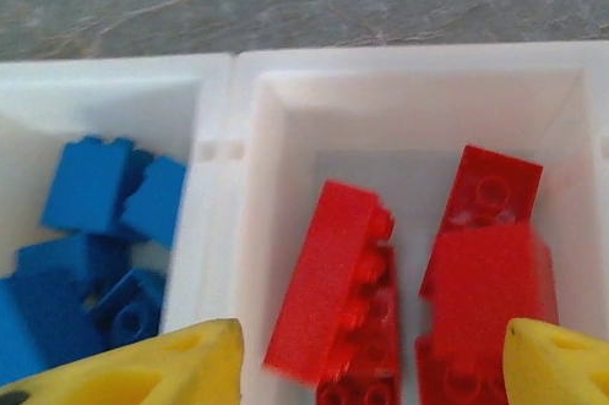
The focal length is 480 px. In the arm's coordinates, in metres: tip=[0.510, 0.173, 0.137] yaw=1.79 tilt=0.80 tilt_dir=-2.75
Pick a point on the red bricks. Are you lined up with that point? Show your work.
Red bricks: at (485, 290)
Going straight down, the gripper lands at: (415, 334)
Error right in the image ≈ 0.025 m
Error up in the image ≈ 0.014 m
Image right, in the arm's axes = (cos(yaw), sin(yaw)) = (cos(1.79), sin(1.79)) = (-0.217, 0.976)
Image up, in the arm's axes = (-sin(yaw), cos(yaw)) = (-0.976, -0.217)
Move = error right × image right + error up × image up = 0.025 × (-0.217, 0.976) + 0.014 × (-0.976, -0.217) = (-0.019, 0.021) m
Target = tip + move = (0.510, 0.173) + (-0.019, 0.021) = (0.491, 0.194) m
Length of the move = √((-0.019)² + 0.021²) = 0.028 m
Lined up (within 0.02 m)? 0.028 ≥ 0.02, so no
